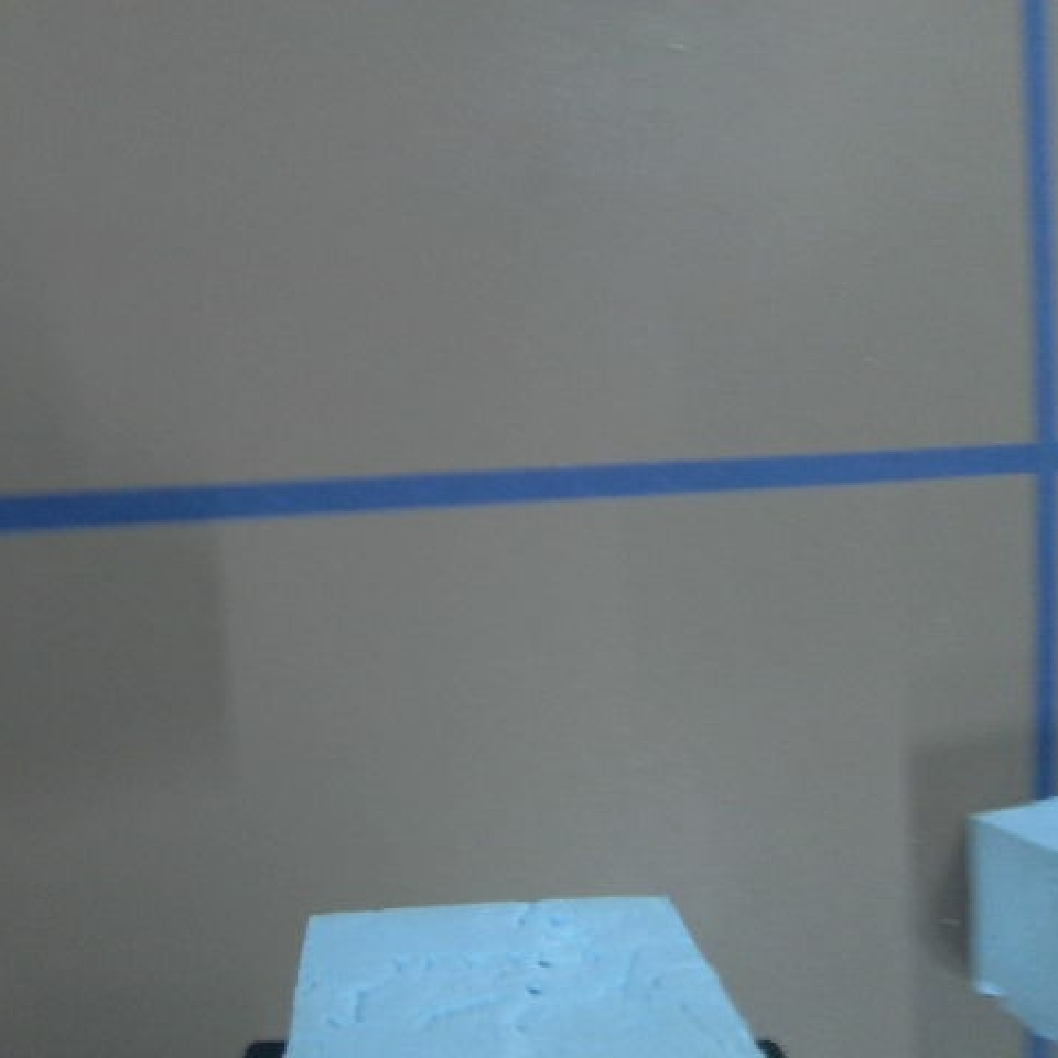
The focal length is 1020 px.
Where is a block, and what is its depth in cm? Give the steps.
Pixel: (552, 979)
Edges: (298, 977), (717, 977)
Size in pixels = 717 − 298 = 419 px
Actual size ≈ 6.0 cm
Distance = focal length × actual size / size in pixels = 1020 × 6.0 / 419 = 14.6 cm
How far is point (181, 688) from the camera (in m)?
0.279
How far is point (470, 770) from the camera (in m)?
0.300
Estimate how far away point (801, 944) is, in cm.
32.9
